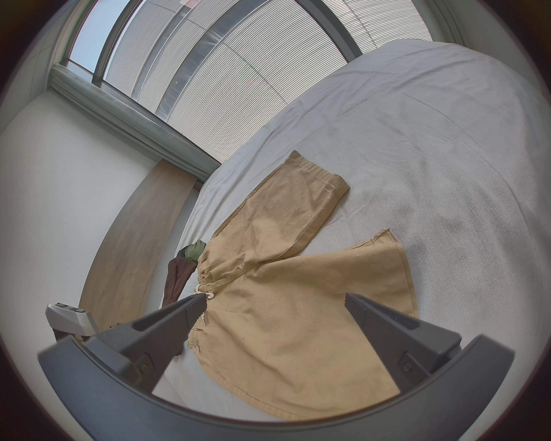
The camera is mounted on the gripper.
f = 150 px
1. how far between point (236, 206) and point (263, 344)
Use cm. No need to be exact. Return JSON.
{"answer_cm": 42}
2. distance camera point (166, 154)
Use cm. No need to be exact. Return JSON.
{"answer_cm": 104}
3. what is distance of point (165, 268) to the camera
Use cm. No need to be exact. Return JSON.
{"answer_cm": 83}
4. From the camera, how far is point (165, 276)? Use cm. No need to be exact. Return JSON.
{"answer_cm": 81}
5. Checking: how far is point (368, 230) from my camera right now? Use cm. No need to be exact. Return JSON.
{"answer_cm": 17}
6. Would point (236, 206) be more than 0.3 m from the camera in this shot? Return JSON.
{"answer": true}
